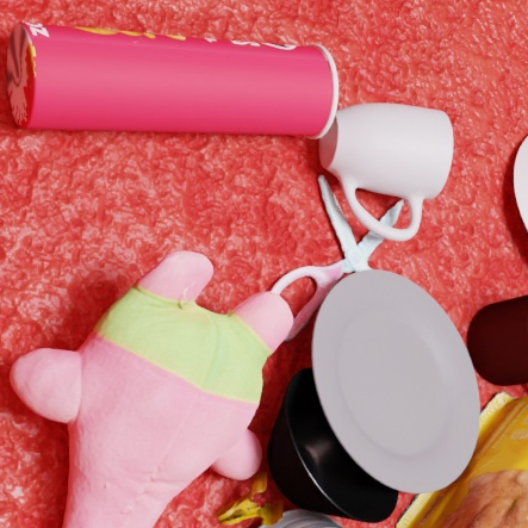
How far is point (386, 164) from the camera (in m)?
0.821
